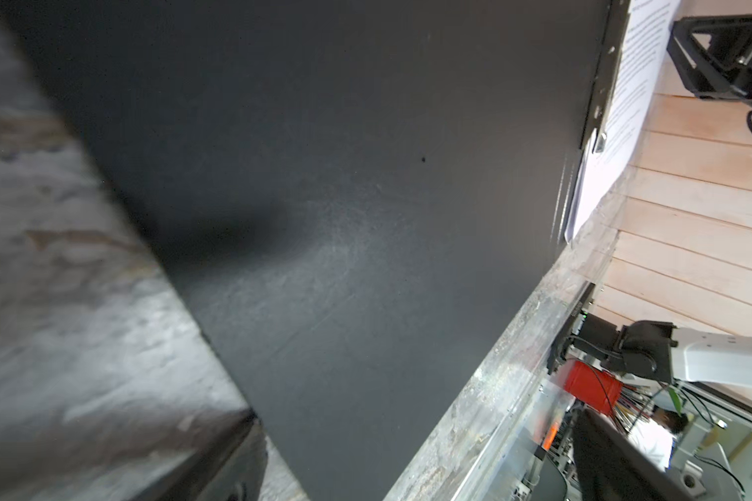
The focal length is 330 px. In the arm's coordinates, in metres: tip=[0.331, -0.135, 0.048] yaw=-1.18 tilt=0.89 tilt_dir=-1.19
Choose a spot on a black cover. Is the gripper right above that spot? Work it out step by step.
Black cover: at (321, 98)
Where the gripper would land: (337, 370)
Error right in the image ~ 0.002 m
Error up in the image ~ 0.081 m
Image right, in the arm's axes = (cos(yaw), sin(yaw)) = (cos(-1.18), sin(-1.18)) = (0.381, -0.925)
Image up, in the arm's axes = (-sin(yaw), cos(yaw)) = (0.925, 0.381)
Move = error right * image right + error up * image up = 0.002 * (0.381, -0.925) + 0.081 * (0.925, 0.381) = (0.076, 0.029) m
Goal = tip + move = (0.331, -0.135) + (0.076, 0.029) = (0.407, -0.106) m
Length of the move = sqrt(0.076**2 + 0.029**2) = 0.081 m
Lined up (within 0.02 m)? 0.081 >= 0.02, so no
